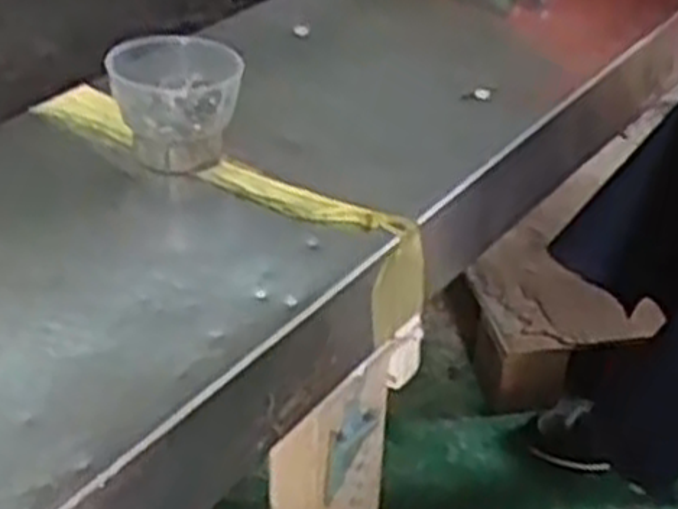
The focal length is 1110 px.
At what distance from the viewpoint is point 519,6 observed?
0.815 metres

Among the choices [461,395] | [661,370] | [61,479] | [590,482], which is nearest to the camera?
[61,479]

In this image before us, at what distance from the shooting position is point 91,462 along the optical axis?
39.8 cm

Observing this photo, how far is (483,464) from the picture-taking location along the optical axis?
1.337m

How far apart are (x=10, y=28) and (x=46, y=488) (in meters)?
0.481

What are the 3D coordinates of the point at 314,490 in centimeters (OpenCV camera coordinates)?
(-1.9, 18.1, 84.3)

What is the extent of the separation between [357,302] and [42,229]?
0.147 metres

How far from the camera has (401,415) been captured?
1.408 meters

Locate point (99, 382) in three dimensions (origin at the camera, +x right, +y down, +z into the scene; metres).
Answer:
(-0.092, 0.050, 0.433)

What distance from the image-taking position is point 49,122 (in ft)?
1.984

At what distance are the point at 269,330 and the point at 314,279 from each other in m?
0.039

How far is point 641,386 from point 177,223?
607 millimetres

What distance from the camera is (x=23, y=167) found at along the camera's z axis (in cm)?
56.5

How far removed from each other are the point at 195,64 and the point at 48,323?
167 mm

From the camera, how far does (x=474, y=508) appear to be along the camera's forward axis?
1287 millimetres

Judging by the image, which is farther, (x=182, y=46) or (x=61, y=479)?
(x=182, y=46)

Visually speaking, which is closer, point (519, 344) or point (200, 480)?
point (200, 480)

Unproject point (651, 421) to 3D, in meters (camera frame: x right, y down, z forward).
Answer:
(0.301, 0.161, 1.046)

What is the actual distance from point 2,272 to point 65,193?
0.069m

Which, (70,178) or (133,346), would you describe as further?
(70,178)

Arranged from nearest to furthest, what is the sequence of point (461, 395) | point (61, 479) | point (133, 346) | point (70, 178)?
1. point (61, 479)
2. point (133, 346)
3. point (70, 178)
4. point (461, 395)

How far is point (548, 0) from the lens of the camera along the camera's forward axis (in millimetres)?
811

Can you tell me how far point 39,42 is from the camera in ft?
2.518
